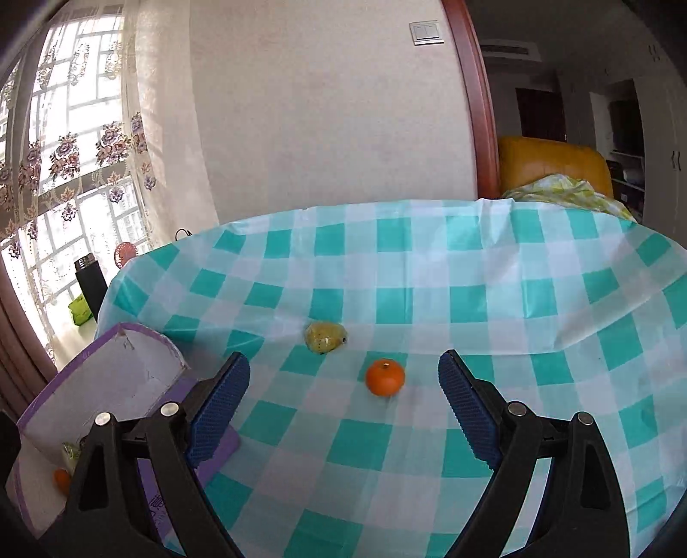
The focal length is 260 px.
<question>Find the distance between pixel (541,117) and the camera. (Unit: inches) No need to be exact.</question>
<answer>101</answer>
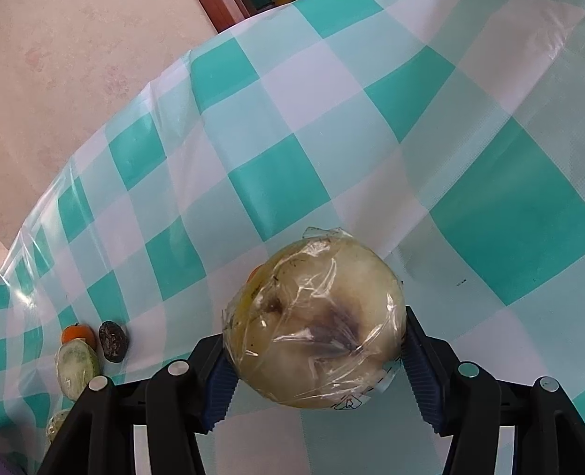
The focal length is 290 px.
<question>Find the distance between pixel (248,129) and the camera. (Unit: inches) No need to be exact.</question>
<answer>8</answer>
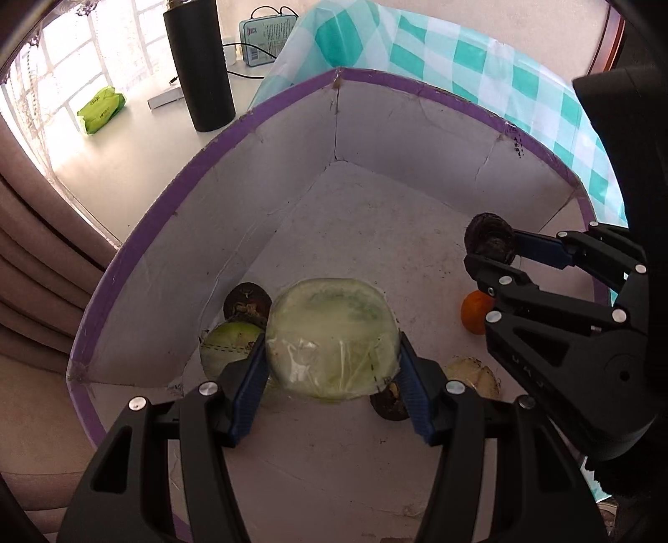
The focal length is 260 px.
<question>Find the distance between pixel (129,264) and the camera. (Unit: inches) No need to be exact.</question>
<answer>4</answer>
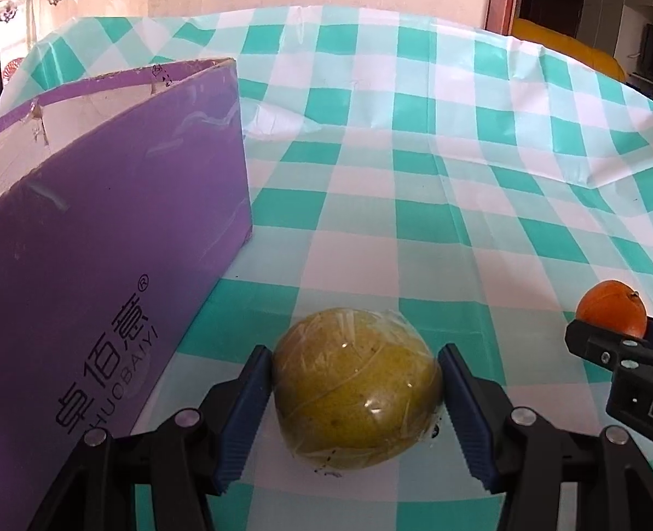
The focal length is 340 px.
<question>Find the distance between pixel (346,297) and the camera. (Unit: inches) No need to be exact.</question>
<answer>7</answer>
